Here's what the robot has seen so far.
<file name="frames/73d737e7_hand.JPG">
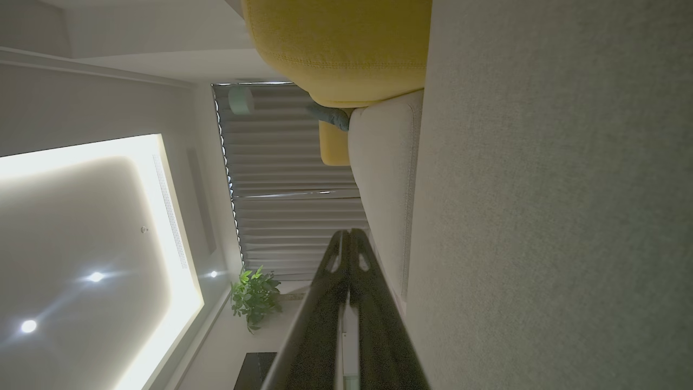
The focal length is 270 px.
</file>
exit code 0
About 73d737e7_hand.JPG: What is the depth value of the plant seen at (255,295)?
About 3.63 meters.
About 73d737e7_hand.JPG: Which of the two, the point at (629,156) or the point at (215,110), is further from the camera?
Looks like the point at (215,110).
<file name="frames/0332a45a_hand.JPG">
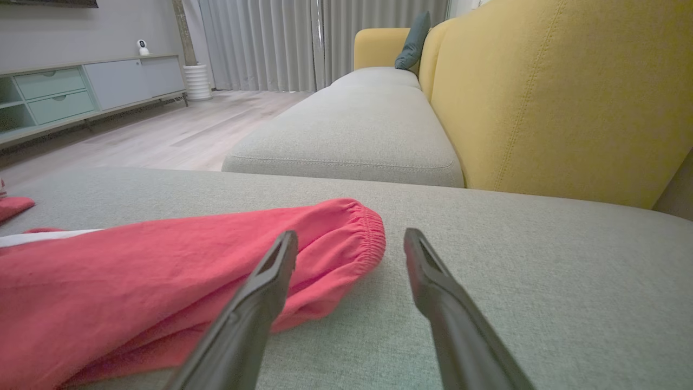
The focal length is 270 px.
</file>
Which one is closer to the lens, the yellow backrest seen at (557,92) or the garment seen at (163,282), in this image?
Going with the garment.
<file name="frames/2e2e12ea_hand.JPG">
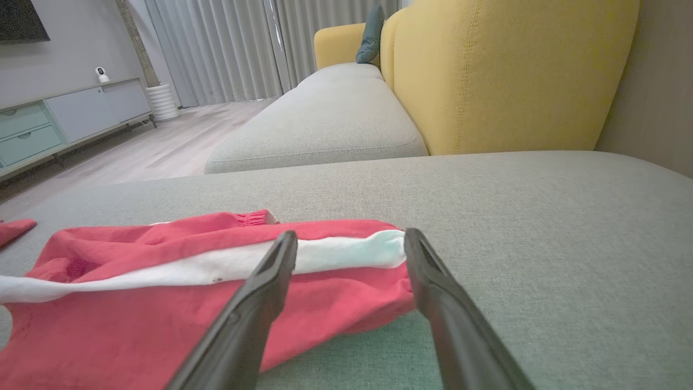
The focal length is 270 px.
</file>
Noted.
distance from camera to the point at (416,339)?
It's 0.17 meters away.
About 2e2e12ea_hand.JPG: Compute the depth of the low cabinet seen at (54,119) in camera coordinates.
1.81 meters or so.
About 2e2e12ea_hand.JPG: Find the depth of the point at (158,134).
Somewhere near 2.50 meters.
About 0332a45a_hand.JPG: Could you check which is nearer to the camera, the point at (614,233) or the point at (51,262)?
Pretty sure it's the point at (51,262).
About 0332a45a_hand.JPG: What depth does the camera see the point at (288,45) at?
About 3.40 meters from the camera.
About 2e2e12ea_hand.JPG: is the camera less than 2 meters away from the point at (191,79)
No
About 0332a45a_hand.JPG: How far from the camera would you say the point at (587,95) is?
Close to 0.38 meters.
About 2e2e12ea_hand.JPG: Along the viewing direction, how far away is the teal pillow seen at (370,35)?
Its depth is about 2.10 meters.
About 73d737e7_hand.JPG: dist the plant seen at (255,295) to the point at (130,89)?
About 2.70 meters.
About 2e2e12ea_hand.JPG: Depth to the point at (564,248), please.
0.21 meters from the camera.
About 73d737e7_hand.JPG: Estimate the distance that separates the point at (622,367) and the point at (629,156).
Around 0.09 meters.
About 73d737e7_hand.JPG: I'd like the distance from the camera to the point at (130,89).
It's 2.47 meters away.
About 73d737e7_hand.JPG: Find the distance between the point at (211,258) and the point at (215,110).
roughly 2.10 meters
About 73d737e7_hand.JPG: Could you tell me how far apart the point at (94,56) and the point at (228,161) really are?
Roughly 2.13 meters.
